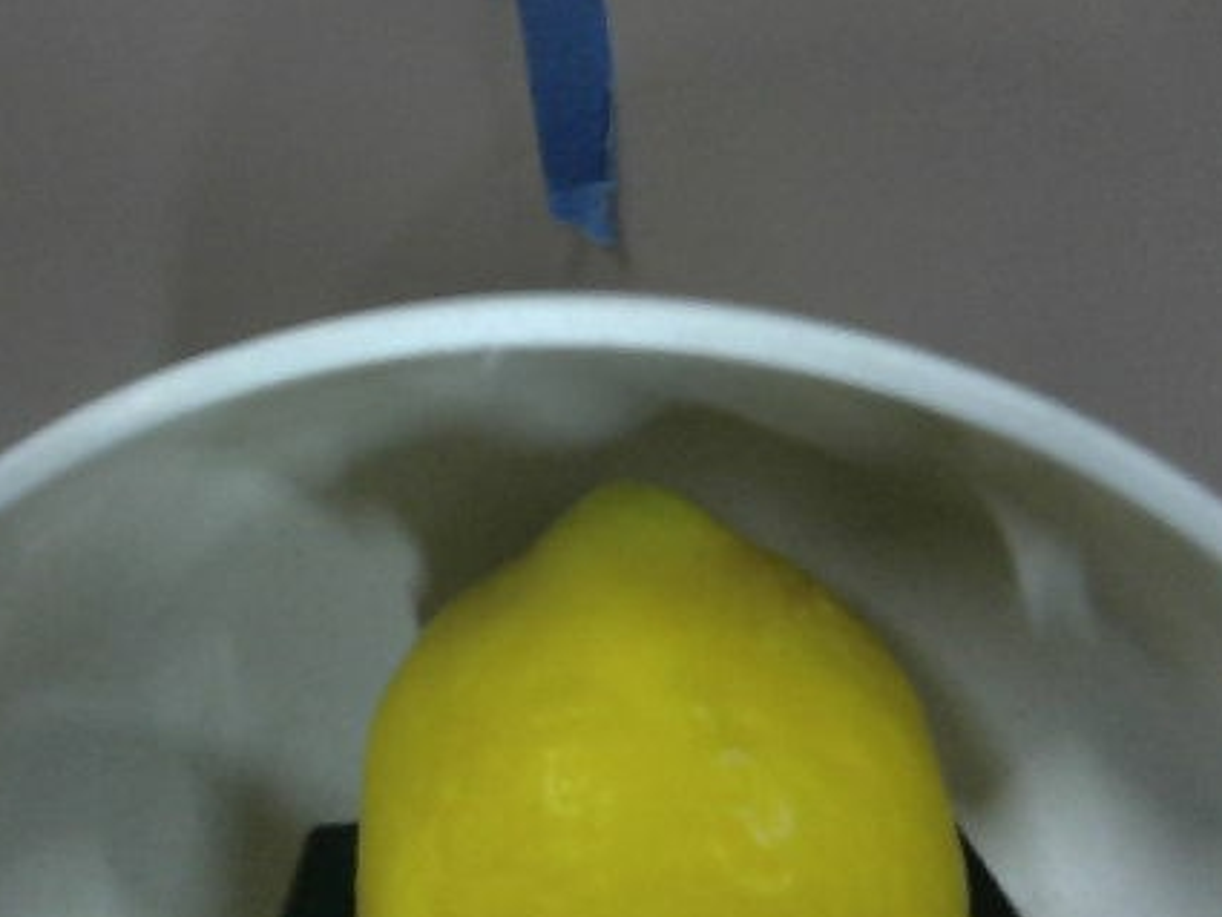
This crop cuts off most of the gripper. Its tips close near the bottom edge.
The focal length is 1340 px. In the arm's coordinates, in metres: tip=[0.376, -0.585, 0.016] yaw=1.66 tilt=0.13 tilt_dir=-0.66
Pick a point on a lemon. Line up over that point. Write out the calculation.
Lemon: pixel (662, 869)
Going straight down, the gripper lands at: (633, 804)
Error right in the picture ≈ 0.004 m
Error up in the picture ≈ 0.029 m (measured parallel to the ground, though from here the point appears below the landing spot)
Picture right, in the arm's axes = (cos(yaw), sin(yaw)) = (cos(1.66), sin(1.66)) = (-0.089, 0.996)
Picture up, in the arm's axes = (-sin(yaw), cos(yaw)) = (-0.996, -0.089)
Move = error right * picture right + error up * picture up = 0.004 * (-0.089, 0.996) + 0.029 * (-0.996, -0.089) = (-0.029, 0.001) m
Goal = tip + move = (0.376, -0.585) + (-0.029, 0.001) = (0.347, -0.584) m
Length of the move = sqrt((-0.029)^2 + 0.001^2) = 0.029 m
Lined up before the move (within 0.02 m)? 0.029 >= 0.02, so no
